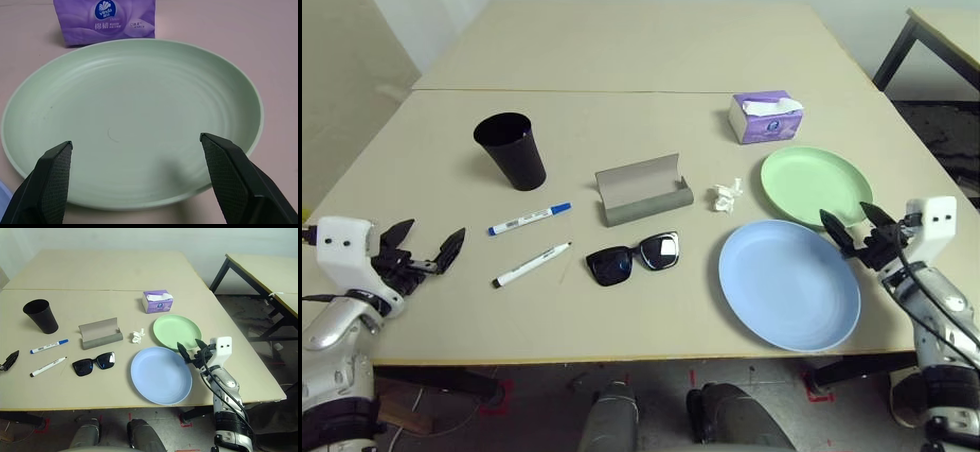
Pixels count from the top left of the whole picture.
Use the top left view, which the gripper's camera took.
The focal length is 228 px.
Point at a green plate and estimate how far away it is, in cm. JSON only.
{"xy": [134, 119], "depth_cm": 20.4}
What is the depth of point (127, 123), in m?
0.200
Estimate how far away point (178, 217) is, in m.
0.146
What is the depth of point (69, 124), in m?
0.200
